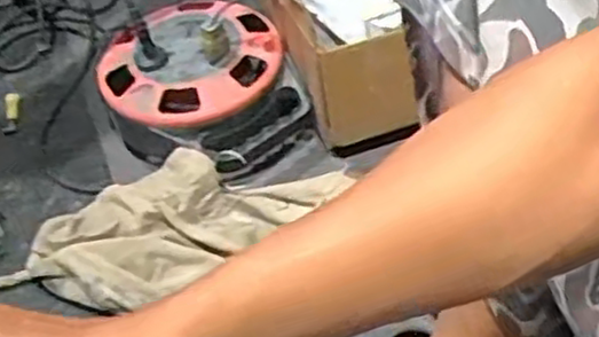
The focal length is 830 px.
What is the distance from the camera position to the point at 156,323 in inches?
13.48

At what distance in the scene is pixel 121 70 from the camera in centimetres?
91.0

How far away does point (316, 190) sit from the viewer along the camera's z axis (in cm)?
87.0

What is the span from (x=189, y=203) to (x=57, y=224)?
140 mm

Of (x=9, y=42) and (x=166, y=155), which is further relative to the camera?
(x=9, y=42)

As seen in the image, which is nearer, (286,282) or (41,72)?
(286,282)

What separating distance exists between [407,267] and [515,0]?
17.2 centimetres

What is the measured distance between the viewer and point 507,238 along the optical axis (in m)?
0.335

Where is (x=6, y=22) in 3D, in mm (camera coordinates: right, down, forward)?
(-403, -201, 1152)

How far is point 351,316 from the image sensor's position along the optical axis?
34.6cm

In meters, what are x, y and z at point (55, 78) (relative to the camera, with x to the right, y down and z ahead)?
(-0.314, -0.116, 1.077)

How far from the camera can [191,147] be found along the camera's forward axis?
0.881m

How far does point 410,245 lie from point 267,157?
56.3cm

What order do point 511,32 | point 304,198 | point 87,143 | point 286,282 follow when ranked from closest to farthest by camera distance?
point 286,282 < point 511,32 < point 304,198 < point 87,143

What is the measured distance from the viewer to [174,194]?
0.816 meters

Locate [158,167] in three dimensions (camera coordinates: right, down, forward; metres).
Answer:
(-0.154, -0.001, 0.916)

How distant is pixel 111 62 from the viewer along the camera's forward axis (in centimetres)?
92.0

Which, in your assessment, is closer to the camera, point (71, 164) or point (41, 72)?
point (71, 164)

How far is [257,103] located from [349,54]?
0.127 meters

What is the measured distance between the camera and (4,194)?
3.044 ft

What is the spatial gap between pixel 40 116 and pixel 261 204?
0.342 m

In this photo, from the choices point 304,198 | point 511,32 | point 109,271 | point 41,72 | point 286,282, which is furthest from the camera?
point 41,72

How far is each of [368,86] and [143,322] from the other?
0.532 metres
